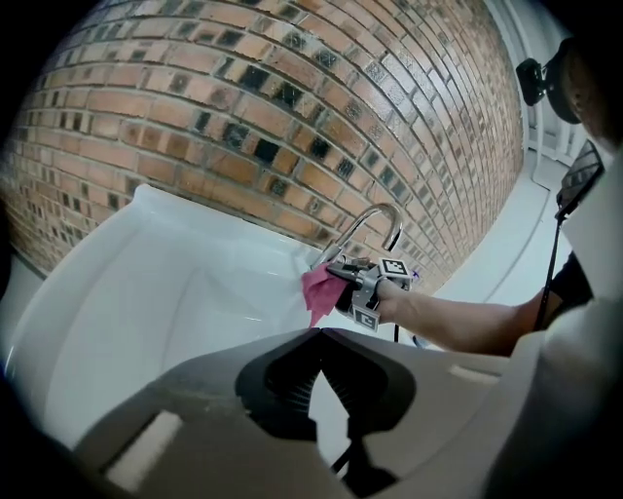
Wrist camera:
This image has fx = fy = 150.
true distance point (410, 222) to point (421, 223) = 7.3 cm.
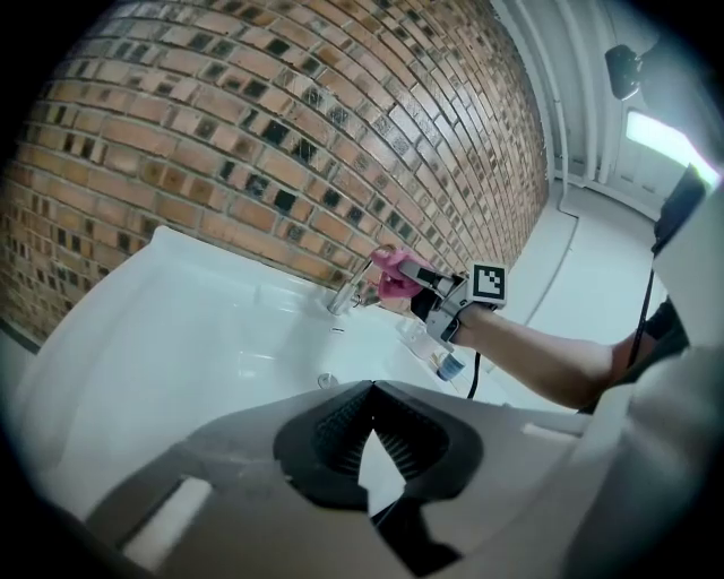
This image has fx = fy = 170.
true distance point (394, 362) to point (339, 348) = 22.3 cm.
